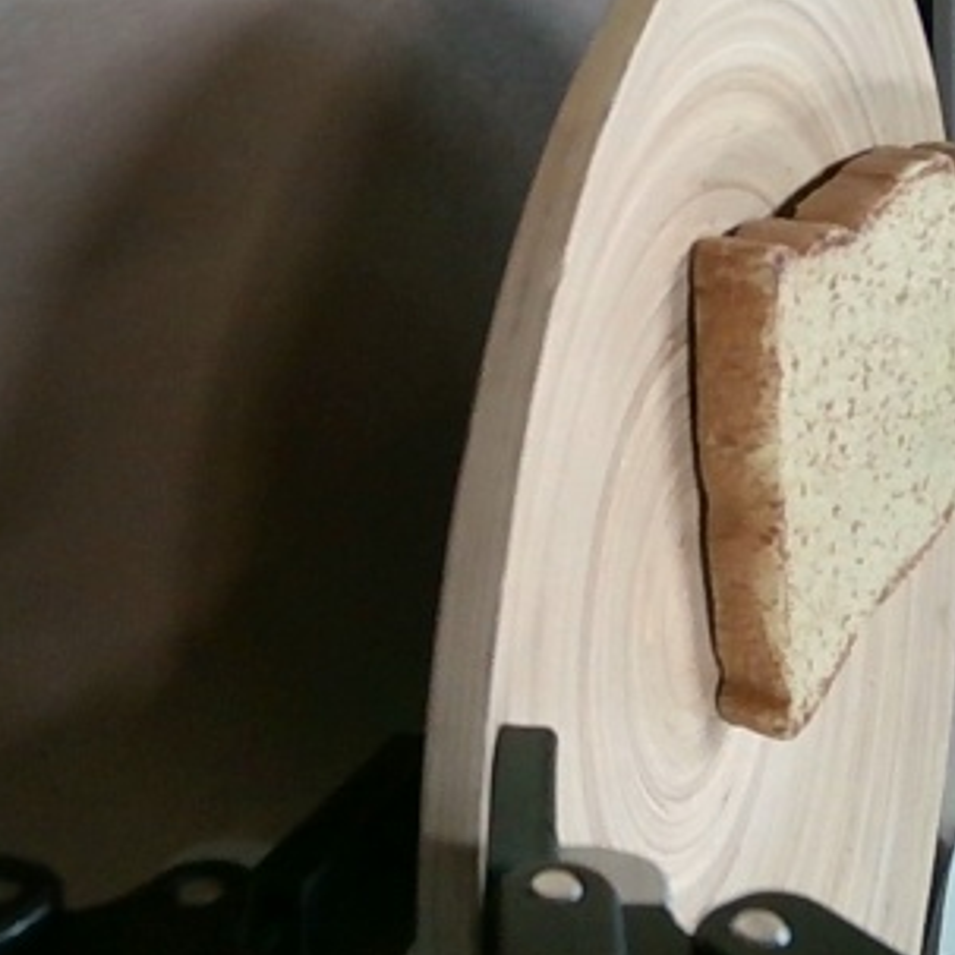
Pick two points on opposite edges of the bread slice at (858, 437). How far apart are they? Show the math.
Real size ~ 10.3 cm
Endpoints: (851, 157), (863, 627)
Apparent size = sqrt((863 - 851)**2 + (627 - 157)**2) = 470 px
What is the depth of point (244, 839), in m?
0.187
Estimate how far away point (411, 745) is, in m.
0.154
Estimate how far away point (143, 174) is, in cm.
16.6
